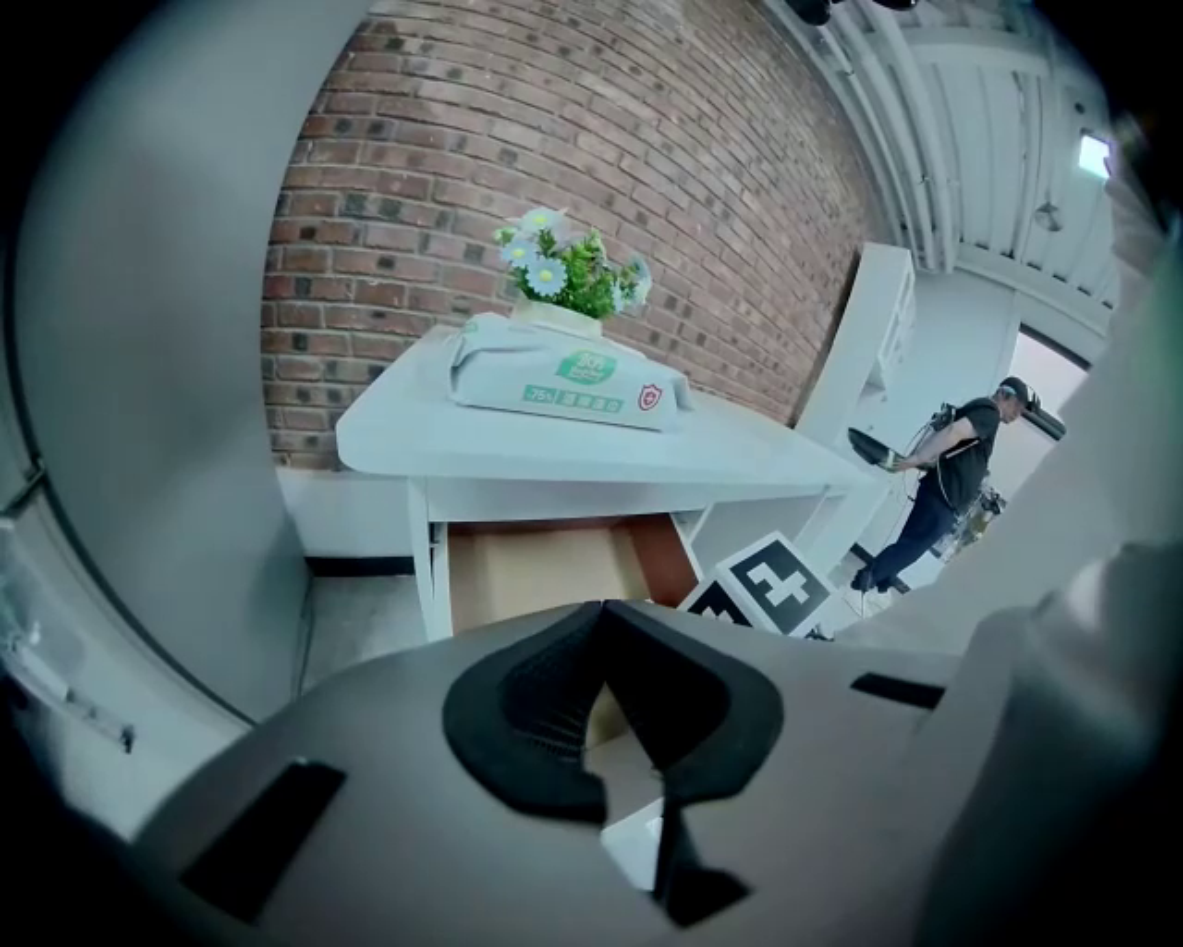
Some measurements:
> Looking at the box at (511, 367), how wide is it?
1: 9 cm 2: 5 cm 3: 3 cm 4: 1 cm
2
